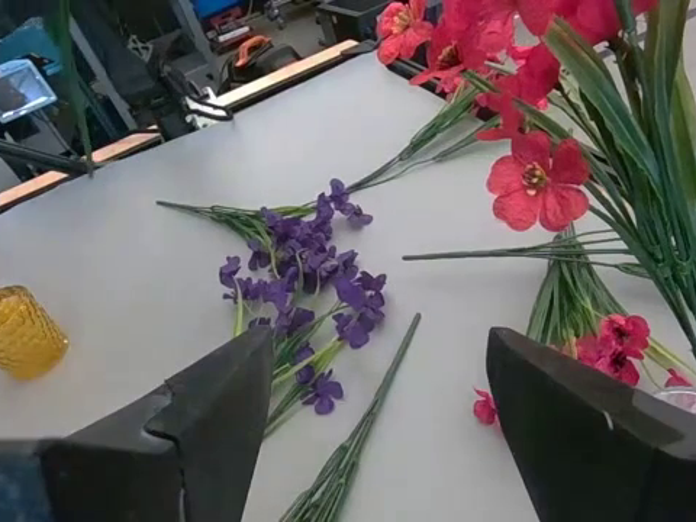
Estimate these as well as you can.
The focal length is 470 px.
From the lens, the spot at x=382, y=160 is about 23 inches away.
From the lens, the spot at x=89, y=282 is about 22 inches away.
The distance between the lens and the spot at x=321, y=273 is 17 inches.
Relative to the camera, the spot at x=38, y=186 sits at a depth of 32 inches.
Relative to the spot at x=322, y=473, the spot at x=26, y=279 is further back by 11 inches.
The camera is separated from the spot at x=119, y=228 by 25 inches.
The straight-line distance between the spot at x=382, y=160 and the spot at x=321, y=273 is 8 inches.
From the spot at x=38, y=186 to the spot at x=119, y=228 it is 12 inches.
